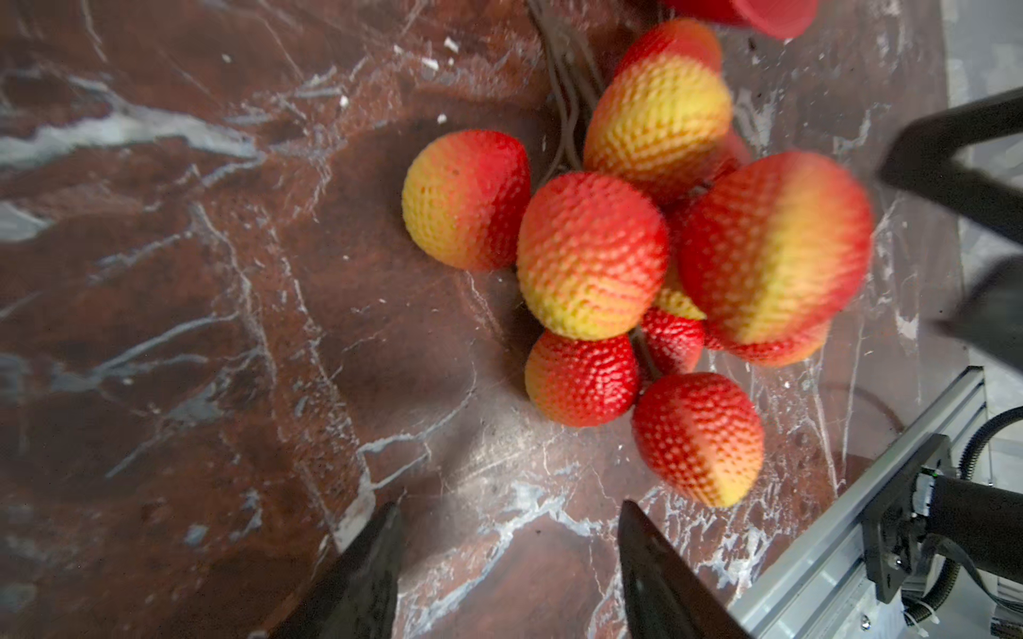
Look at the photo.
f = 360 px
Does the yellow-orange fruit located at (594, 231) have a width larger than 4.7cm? No
